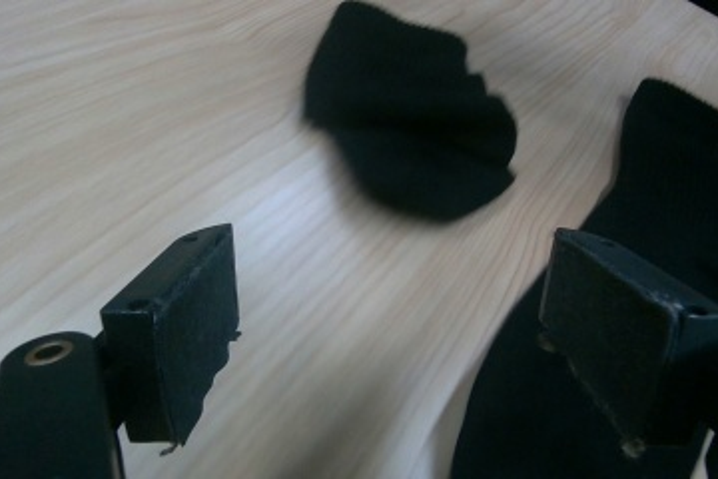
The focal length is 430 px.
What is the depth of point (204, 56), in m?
0.20
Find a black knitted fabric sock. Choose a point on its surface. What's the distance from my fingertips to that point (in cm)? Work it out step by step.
Where the fingertips would meet: pixel (388, 268), depth: about 11.4 cm
Black knitted fabric sock: pixel (413, 122), depth: about 19.2 cm
Forward = object depth - fingertip depth = 19.2 - 11.4 = 7.8 cm
Right of the fingertips: about 1.8 cm
Down from the fingertips: about -6.0 cm
Total distance = sqrt(forward^2 + right^2 + down^2) = sqrt(7.8^2 + 1.8^2 + (-6.0)^2) = 10.0 cm
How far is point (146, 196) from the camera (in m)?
0.15
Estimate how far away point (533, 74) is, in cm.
25.4
